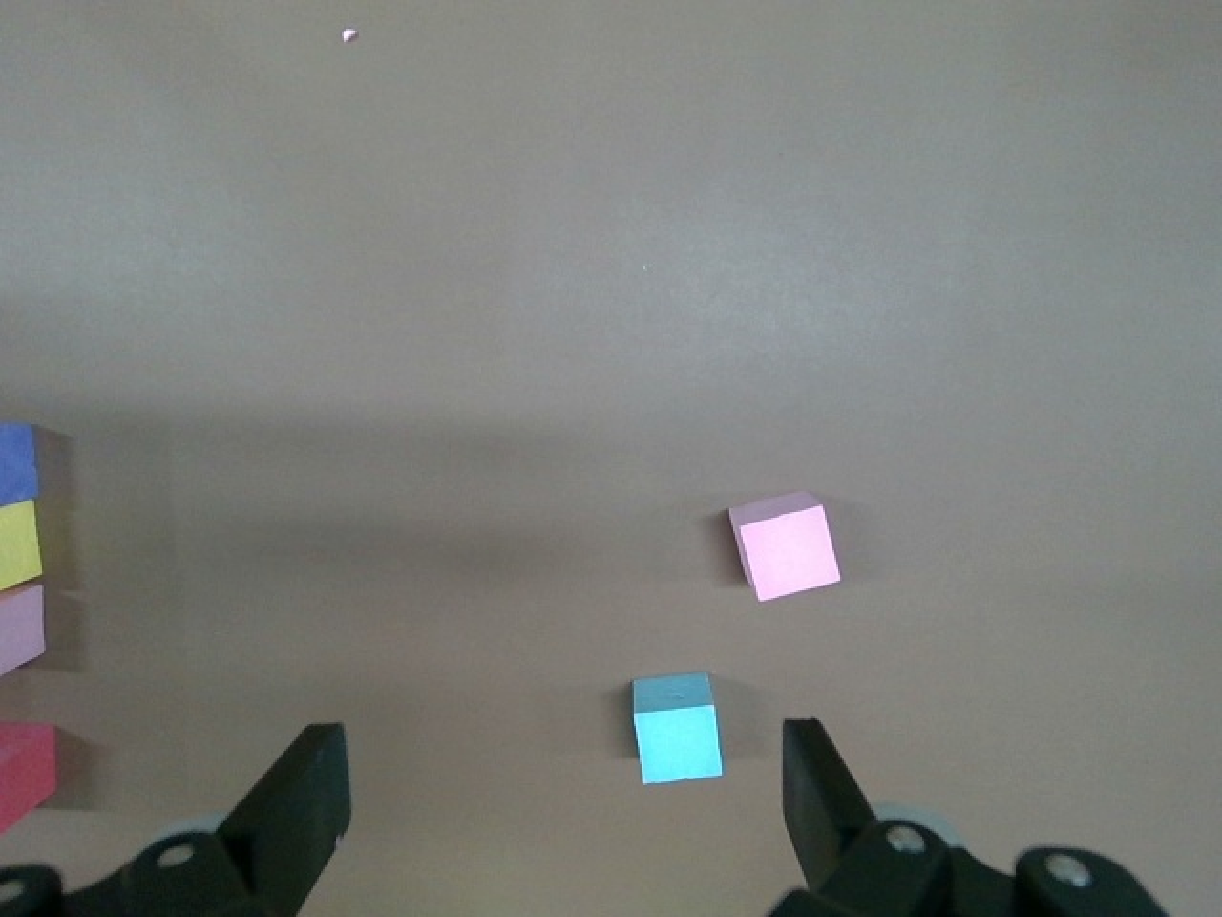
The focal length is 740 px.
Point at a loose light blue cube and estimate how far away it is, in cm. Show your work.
Location: (676, 726)
Edge pixels: (671, 677), (682, 779)
Size in pixels = sqrt((682 - 671)^2 + (779 - 677)^2) = 103 px
Actual size: about 7.7 cm
Depth = focal length * actual size / size in pixels = 740 * 7.7 / 103 = 55.3 cm
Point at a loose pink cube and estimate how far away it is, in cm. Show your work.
Location: (781, 547)
Edge pixels: (773, 496), (797, 592)
Size in pixels = sqrt((797 - 773)^2 + (592 - 496)^2) = 99 px
Actual size: about 7.5 cm
Depth = focal length * actual size / size in pixels = 740 * 7.5 / 99 = 56.1 cm
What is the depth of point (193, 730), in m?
0.618
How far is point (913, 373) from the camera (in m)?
0.570
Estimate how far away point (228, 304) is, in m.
0.565
